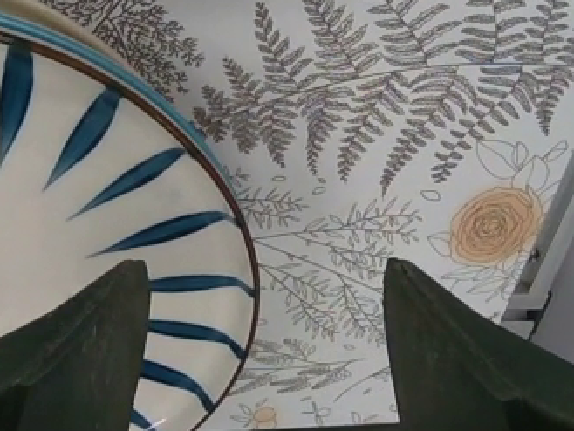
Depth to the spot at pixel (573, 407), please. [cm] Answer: 7.3 cm.
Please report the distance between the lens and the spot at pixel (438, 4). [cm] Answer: 22.7 cm.
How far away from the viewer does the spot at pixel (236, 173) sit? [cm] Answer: 25.0 cm.
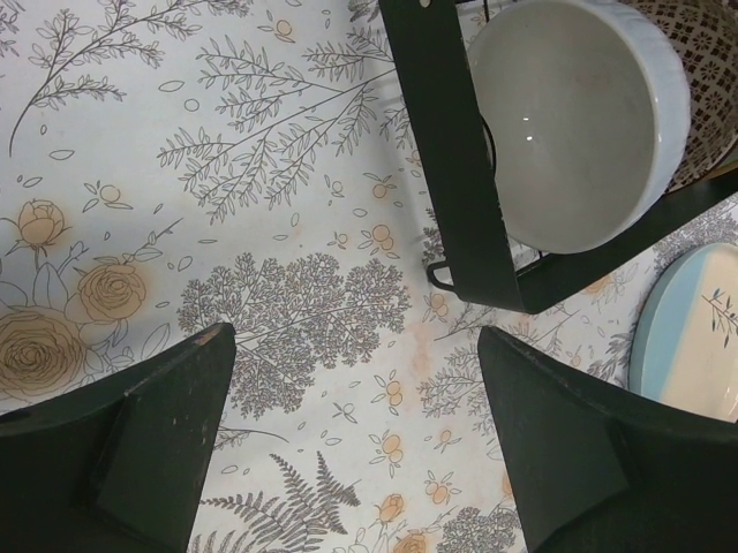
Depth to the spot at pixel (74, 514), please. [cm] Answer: 6.8 cm.
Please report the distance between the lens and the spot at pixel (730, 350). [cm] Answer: 45.1 cm.
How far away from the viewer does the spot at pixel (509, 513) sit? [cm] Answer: 34.2 cm.
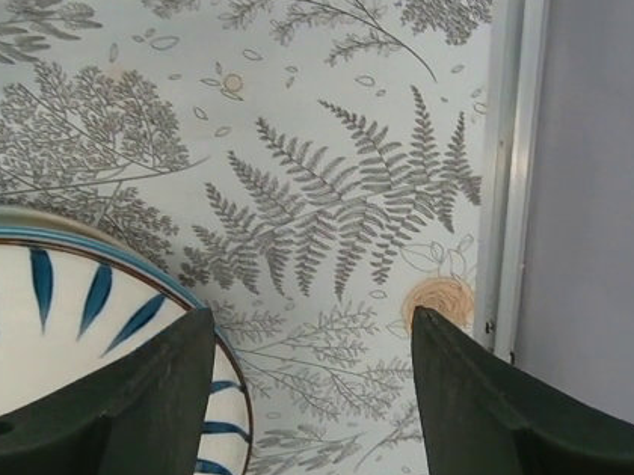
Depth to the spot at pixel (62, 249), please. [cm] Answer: 22.5 cm.
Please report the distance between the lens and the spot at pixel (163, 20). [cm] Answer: 24.0 cm.
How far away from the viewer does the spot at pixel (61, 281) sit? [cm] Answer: 24.1 cm.
